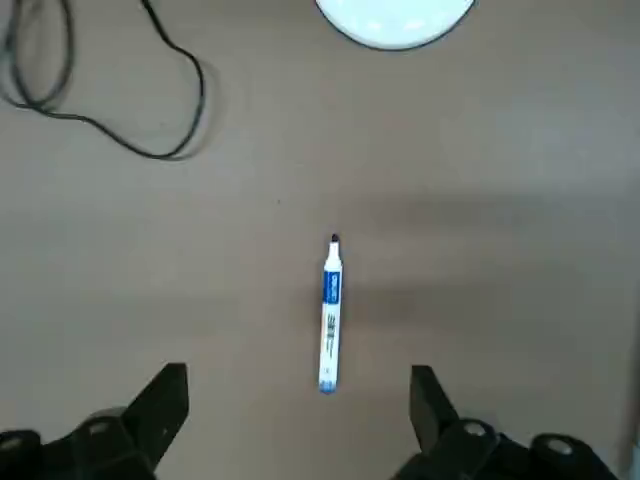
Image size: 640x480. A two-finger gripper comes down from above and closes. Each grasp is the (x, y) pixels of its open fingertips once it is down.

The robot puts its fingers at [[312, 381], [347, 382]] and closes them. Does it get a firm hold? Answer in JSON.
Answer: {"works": false, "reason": "off_balance"}

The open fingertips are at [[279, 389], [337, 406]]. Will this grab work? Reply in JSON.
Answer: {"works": false, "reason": "misses"}

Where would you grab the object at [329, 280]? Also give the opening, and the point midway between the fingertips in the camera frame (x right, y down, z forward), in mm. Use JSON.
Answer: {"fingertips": [[309, 316], [352, 318]], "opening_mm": 37, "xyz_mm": [8, 62, 333]}

